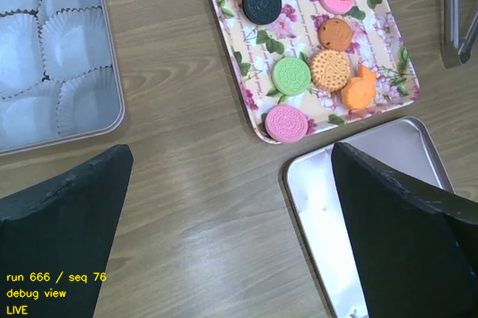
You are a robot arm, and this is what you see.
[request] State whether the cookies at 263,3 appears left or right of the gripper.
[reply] right
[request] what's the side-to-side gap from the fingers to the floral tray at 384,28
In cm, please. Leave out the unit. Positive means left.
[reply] -19.0
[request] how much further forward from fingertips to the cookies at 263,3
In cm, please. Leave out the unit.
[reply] 26.0
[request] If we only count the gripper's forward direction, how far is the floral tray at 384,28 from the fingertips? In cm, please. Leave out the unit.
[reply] 27.5
